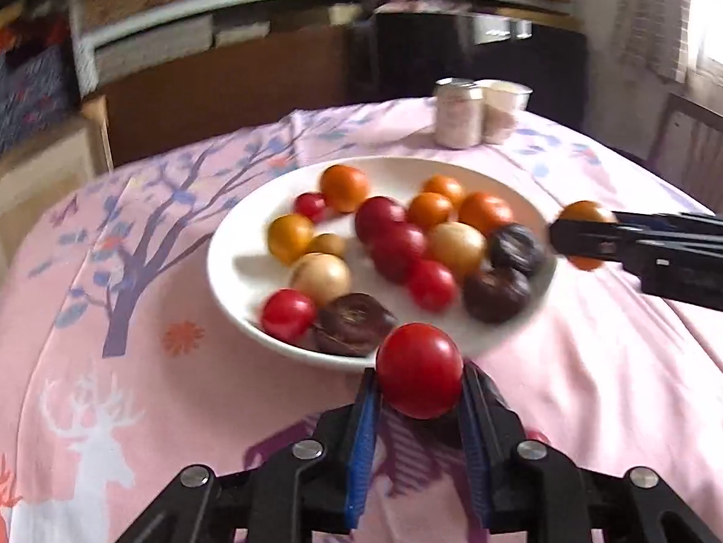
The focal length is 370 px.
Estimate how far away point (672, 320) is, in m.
0.244
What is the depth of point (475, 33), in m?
1.052
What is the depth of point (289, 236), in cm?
24.7
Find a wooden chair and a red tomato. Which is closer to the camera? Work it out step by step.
Wooden chair: pixel (708, 144), depth ≈ 67.3 cm
Red tomato: pixel (418, 368), depth ≈ 10.8 cm
Compare the depths: 10.8 < 67.3
Closer: red tomato
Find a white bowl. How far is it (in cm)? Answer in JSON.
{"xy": [229, 277], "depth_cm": 23.0}
